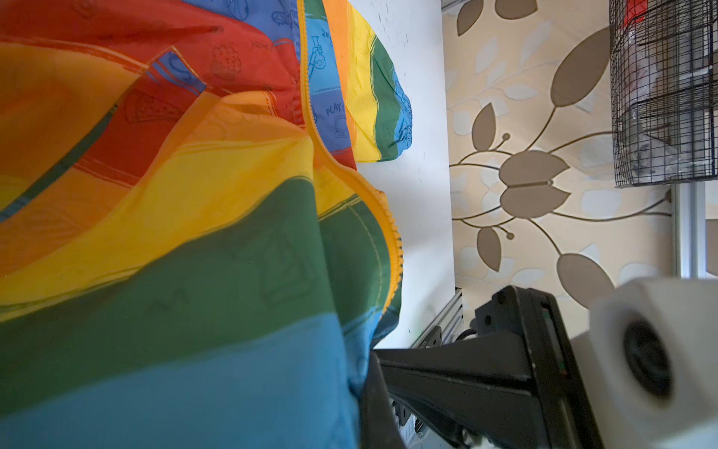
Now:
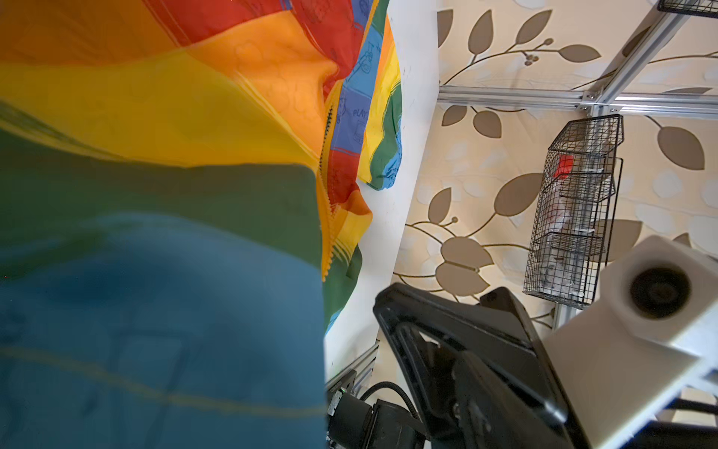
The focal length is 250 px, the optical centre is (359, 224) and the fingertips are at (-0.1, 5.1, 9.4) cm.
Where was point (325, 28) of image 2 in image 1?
[246, 73]
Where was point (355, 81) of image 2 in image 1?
[315, 84]
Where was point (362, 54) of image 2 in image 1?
[309, 54]
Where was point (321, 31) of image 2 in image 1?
[242, 78]
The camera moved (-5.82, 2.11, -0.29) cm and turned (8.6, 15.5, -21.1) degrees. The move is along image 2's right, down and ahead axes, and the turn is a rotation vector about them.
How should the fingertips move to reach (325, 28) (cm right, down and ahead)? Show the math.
Match in image 1: (246, 73)
Lens distortion: small
Without the rotation = (246, 73) rotated by (-8.6, -15.5, 21.1) degrees = (232, 60)
Shift in x = 232 − 325 = -93 px
Pixels from centre = 232 − 359 = -127 px
Depth = (focal length × move right − pixels from centre × move ahead) / shift = (250 × (-5.82) − (-127) × (-0.29)) / (-93) = (-1455 − 36.83) / (-93) = -1491.83 / (-93) = 16.0 cm
Right of the camera ≈ -2.2 cm
Down from the camera ≈ -11.7 cm
Offset = (right, down, depth) − fingertips = (-2.2, -11.7, 16.0) − (-0.1, 5.1, 9.4) = (-2.1, -16.8, 6.6) cm
Is that point where the fingertips would close? no
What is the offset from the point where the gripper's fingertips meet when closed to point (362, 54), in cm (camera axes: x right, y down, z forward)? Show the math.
Match in image 1: (309, 54)
Lens distortion: small, but non-square pixels can throw off triangulation
Depth by eye ≈ 22.8 cm
Right of the camera ≈ 0.3 cm
Down from the camera ≈ -14.6 cm
Offset = (right, down, depth) − fingertips = (0.3, -14.6, 22.8) − (-0.1, 5.1, 9.4) = (0.4, -19.7, 13.4) cm
Is that point where the fingertips would close? no
